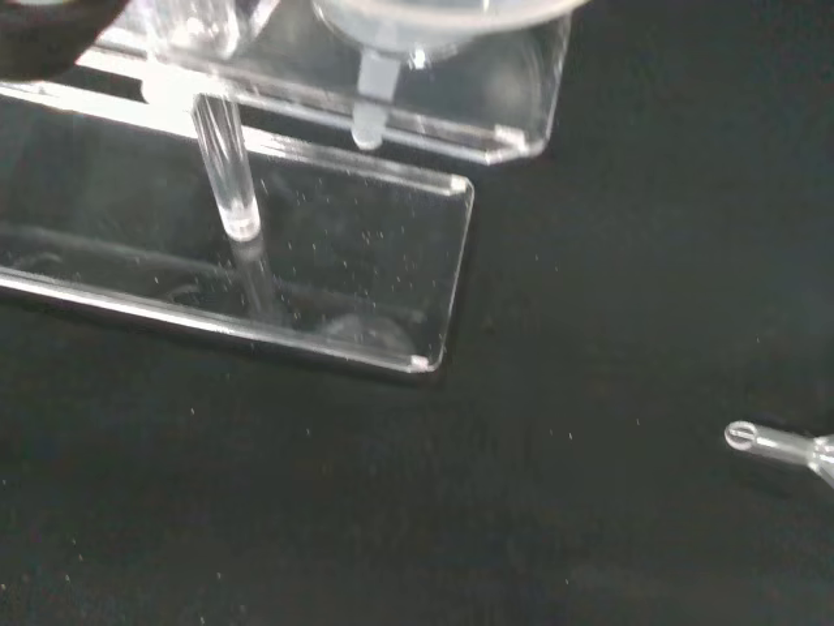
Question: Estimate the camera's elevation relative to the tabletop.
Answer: 13.1 in

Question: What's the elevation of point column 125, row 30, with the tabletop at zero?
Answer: 6.8 in

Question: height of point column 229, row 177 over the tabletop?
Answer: 2.1 in

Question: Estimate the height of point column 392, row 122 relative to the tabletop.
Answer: 6.6 in

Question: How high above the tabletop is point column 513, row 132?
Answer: 6.8 in

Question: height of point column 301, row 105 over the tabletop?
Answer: 6.6 in

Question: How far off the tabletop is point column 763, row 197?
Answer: 0.0 in

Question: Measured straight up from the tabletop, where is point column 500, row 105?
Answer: 6.8 in

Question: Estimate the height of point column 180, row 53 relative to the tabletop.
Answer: 6.7 in

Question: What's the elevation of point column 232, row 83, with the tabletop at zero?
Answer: 6.6 in

